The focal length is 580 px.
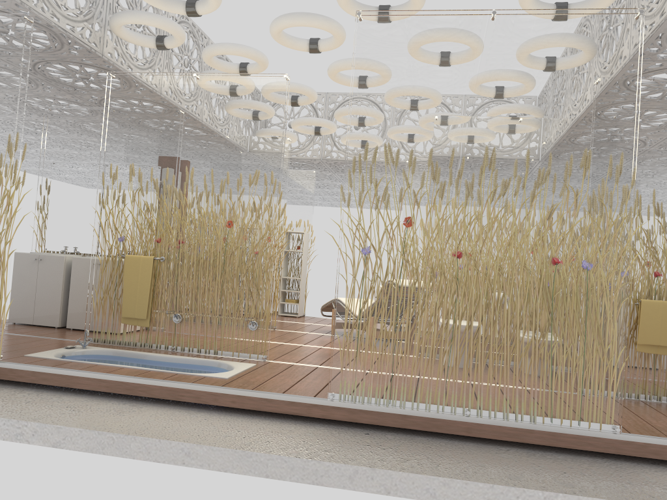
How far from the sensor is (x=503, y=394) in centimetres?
359

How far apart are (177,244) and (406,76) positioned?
2.71 meters

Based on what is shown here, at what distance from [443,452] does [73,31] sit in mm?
4785

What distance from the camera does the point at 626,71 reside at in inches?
140

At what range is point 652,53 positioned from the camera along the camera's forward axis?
15.3 feet

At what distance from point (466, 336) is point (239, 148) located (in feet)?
9.17

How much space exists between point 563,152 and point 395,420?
2.00m

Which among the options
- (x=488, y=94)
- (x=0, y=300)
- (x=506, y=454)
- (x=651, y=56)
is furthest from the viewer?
(x=651, y=56)

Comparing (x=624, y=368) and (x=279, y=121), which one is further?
(x=279, y=121)

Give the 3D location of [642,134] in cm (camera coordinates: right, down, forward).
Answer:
(251, -94, 469)

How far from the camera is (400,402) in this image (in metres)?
3.70

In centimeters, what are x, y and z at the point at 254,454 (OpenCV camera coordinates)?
(-43, 112, 316)

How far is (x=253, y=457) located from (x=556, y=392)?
1864mm

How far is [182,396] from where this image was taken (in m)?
3.99

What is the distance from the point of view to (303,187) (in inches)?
407

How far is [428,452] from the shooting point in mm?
3395

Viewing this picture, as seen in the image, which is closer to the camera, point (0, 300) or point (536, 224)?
point (536, 224)

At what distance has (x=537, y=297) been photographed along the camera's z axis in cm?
358

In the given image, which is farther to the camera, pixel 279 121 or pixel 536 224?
pixel 279 121

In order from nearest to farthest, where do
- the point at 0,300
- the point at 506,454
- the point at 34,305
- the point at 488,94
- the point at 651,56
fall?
the point at 506,454 < the point at 488,94 < the point at 0,300 < the point at 651,56 < the point at 34,305

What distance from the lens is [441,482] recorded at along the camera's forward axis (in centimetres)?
298

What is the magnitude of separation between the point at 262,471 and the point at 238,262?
242 cm

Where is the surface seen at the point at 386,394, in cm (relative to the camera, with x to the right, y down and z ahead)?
(34, 93, 372)
